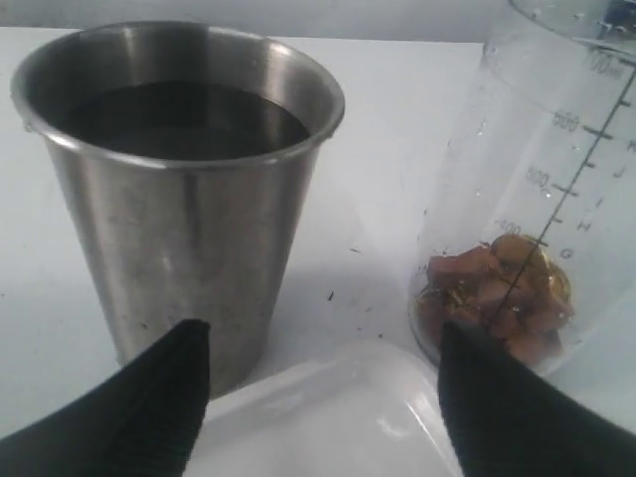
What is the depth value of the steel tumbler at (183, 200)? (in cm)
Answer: 11.9 cm
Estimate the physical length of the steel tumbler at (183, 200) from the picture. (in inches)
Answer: 4.1 in
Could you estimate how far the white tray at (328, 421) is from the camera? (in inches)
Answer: 7.7 in
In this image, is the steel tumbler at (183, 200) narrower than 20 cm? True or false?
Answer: true
